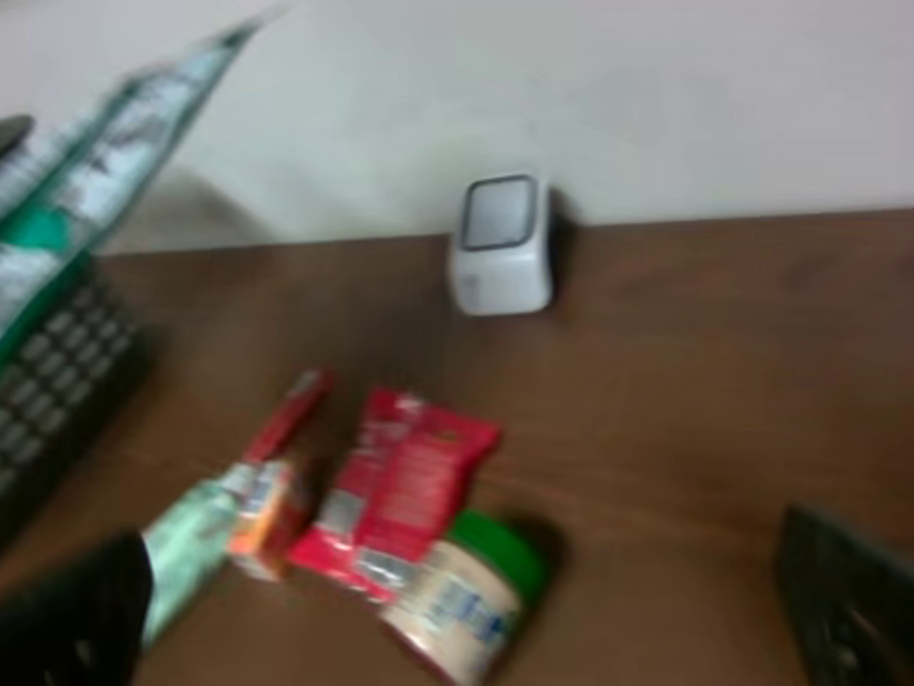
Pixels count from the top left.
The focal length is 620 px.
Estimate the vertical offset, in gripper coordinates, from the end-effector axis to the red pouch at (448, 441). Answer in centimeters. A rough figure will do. down: 19 cm
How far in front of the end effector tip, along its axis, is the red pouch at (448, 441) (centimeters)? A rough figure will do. 32 cm
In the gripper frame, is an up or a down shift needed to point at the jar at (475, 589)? down
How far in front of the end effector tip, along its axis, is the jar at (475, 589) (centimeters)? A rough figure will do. 18 cm
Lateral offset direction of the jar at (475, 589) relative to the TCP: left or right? right
